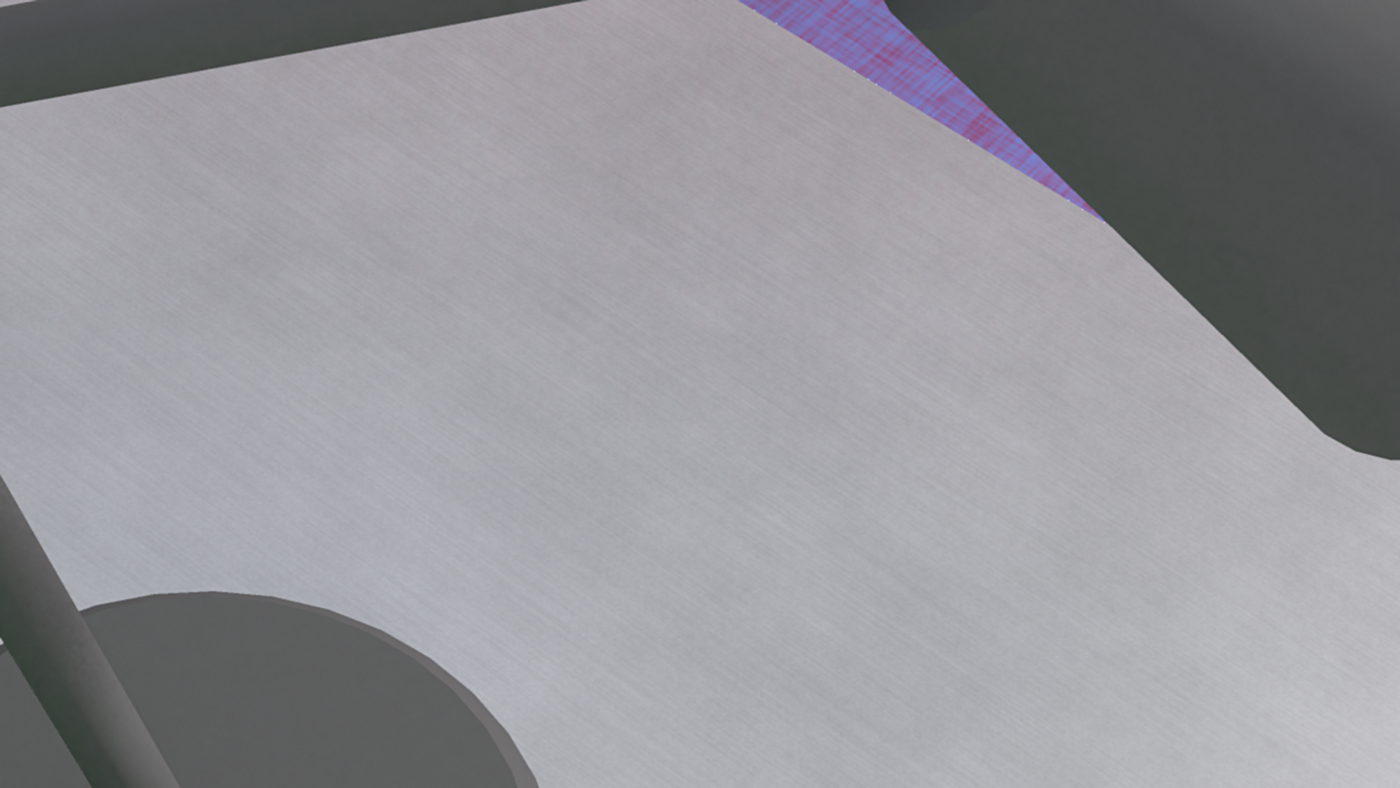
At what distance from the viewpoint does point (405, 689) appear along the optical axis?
22.20 inches

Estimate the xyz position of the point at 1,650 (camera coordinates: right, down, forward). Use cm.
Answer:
(-12.0, 4.4, 56.1)

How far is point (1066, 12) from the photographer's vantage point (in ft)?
1.235

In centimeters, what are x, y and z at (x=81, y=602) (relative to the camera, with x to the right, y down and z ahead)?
(-11.2, 3.8, 58.9)

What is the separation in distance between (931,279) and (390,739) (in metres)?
0.172

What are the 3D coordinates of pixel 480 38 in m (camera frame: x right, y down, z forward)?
(-0.047, -0.076, 0.700)

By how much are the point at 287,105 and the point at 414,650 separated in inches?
5.99

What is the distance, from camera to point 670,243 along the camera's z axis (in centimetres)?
66.7

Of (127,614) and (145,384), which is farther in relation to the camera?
(145,384)

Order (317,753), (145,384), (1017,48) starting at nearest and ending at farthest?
(1017,48) < (317,753) < (145,384)

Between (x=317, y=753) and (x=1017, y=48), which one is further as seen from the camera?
(x=317, y=753)

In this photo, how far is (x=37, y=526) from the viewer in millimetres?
599

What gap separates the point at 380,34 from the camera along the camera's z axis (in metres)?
0.393

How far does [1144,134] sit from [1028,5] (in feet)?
0.076

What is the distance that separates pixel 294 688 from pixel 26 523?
10.2 centimetres

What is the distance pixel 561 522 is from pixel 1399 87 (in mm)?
262

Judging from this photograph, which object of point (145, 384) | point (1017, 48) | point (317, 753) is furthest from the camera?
point (145, 384)

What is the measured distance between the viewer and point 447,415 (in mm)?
629

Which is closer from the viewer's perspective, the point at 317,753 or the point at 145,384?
the point at 317,753

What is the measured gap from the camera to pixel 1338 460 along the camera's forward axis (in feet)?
2.138

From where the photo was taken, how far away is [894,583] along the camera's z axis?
24.27 inches

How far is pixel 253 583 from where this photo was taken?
1.959 feet

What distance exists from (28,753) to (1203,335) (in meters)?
0.259
